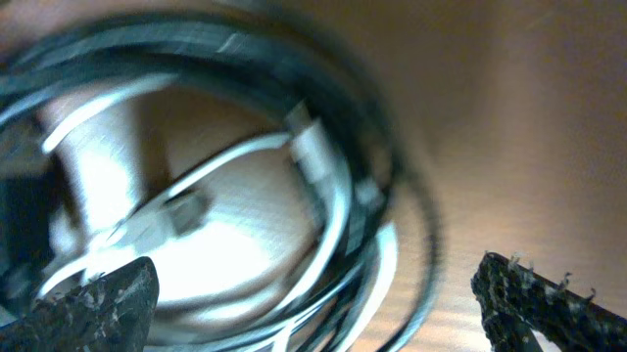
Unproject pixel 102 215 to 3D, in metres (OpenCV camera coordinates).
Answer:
(-0.073, 0.014, 0.111)

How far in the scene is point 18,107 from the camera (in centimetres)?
9.7

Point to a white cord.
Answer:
[313, 154]

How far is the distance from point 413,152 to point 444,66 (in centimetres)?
3.5

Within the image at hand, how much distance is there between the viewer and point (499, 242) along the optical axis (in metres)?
0.150

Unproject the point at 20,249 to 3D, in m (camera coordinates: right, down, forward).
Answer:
(-0.100, 0.026, 0.108)

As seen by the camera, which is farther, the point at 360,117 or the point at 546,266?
the point at 546,266

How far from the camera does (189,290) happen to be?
125 mm

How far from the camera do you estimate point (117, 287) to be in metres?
0.075

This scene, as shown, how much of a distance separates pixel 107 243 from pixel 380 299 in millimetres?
115

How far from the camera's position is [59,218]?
10.8cm

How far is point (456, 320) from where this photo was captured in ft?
0.519

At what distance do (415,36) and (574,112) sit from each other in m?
0.085

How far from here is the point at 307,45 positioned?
109mm

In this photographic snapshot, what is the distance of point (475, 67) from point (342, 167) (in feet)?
0.216

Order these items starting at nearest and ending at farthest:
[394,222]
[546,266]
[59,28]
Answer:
1. [59,28]
2. [394,222]
3. [546,266]

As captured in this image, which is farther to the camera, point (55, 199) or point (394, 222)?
point (394, 222)

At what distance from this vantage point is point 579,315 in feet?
0.202
